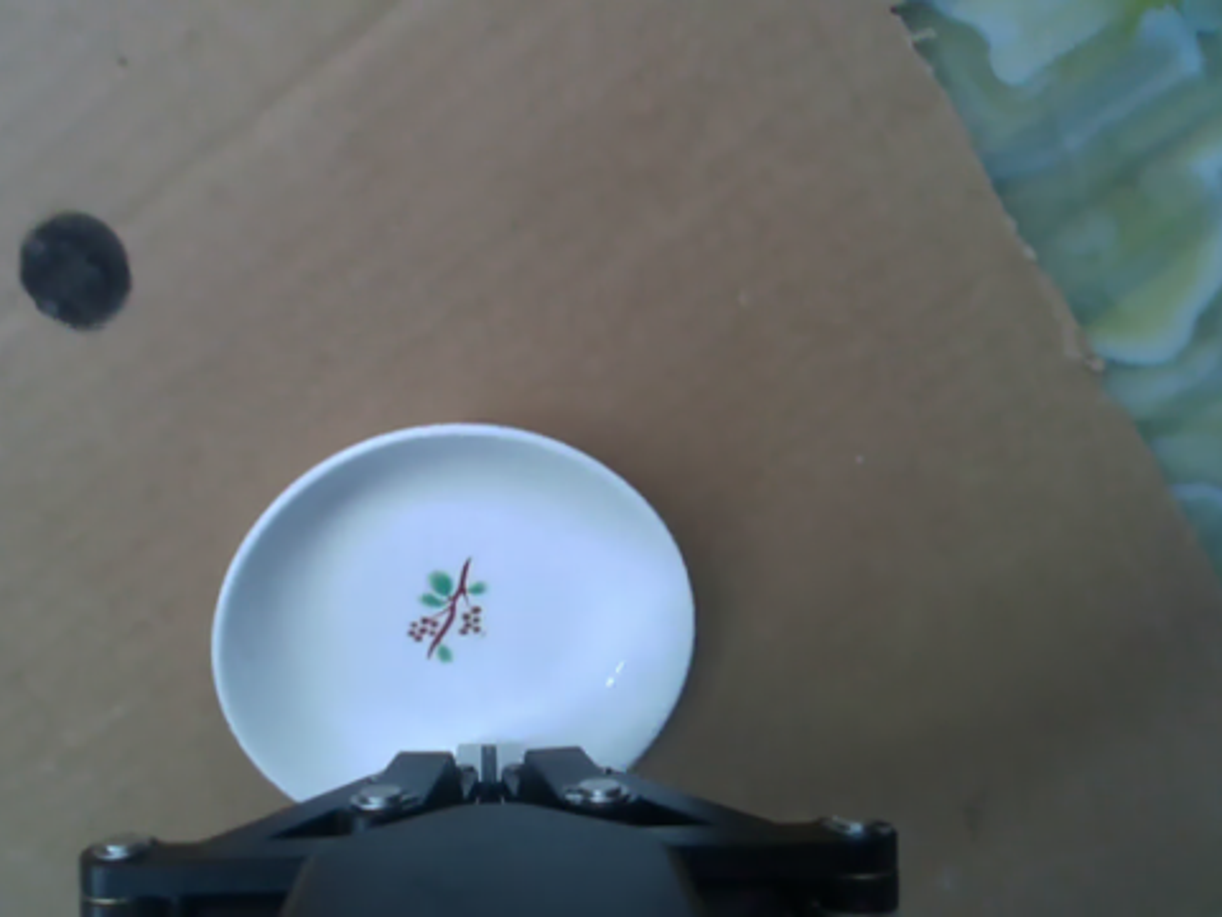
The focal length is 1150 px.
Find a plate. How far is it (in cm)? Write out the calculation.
Position in the image: (456, 610)
Endpoints: (214, 627), (688, 582)
Apparent span = √((688 − 214)² + (627 − 582)²) = 476 px
True span ≈ 9.6 cm
Depth = focal length × true span ÷ apparent span = 1150 × 9.6 ÷ 476 = 23.2 cm
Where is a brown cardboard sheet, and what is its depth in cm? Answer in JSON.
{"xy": [609, 225], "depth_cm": 23.2}
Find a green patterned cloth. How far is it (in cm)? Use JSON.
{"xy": [1134, 100], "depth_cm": 24.1}
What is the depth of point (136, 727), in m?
0.266
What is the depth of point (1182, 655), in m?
0.295
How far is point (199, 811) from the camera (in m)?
0.278
